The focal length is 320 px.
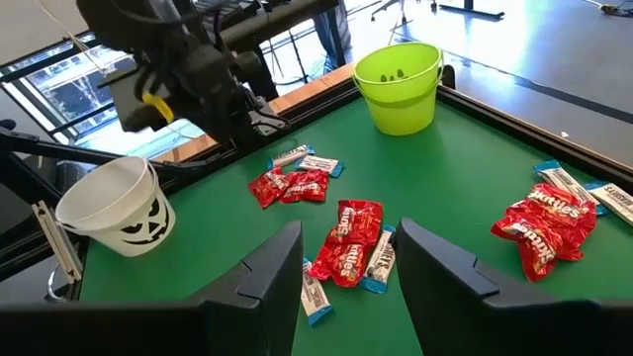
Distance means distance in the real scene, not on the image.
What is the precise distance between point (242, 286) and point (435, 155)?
504 millimetres

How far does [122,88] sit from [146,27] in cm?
88.3

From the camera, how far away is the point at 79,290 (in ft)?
1.693

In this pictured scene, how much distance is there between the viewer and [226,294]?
6.0 cm

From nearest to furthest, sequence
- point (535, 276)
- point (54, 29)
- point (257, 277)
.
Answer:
1. point (257, 277)
2. point (535, 276)
3. point (54, 29)

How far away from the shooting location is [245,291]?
0.201 ft

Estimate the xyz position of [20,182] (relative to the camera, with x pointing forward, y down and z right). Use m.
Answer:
(0.520, 0.007, -0.495)

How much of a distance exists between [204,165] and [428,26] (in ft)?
10.219

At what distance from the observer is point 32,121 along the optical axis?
2588 mm

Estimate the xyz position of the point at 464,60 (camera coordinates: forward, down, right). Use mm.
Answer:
(2457, -903, 1090)

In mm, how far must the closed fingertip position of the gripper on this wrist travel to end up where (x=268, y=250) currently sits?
37

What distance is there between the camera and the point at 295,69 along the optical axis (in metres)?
2.991

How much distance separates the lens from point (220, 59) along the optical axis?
36.3 centimetres

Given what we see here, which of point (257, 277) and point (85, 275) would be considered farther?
point (85, 275)

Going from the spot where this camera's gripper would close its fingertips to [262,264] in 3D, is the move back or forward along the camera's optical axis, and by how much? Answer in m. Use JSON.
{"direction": "back", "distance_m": 0.036}

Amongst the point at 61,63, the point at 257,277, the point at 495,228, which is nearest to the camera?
the point at 257,277

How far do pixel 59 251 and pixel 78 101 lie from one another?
10.218ft

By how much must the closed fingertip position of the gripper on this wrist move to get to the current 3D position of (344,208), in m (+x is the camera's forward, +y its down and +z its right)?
(0.361, 0.025, 0.022)

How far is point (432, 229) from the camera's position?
42.3 cm

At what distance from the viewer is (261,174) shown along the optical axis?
0.608m

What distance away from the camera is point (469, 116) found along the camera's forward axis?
0.573m

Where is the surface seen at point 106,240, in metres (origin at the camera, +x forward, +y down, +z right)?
(0.499, 0.098, -0.339)

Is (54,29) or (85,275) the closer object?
(85,275)

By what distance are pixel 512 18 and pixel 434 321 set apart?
3.406 metres

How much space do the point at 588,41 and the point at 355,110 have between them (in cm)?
244.2

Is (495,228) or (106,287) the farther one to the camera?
(106,287)

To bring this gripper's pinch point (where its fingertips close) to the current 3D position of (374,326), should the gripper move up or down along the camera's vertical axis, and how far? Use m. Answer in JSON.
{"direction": "down", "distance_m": 0.145}
